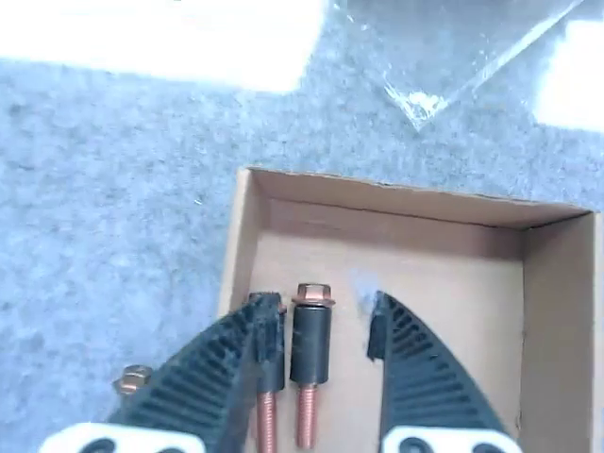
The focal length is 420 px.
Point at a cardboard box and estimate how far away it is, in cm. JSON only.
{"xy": [500, 274], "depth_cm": 21.9}
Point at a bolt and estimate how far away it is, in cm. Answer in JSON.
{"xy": [309, 372], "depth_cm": 19.2}
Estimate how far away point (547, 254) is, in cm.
20.2
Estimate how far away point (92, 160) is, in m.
0.217
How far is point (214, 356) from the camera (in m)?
0.099
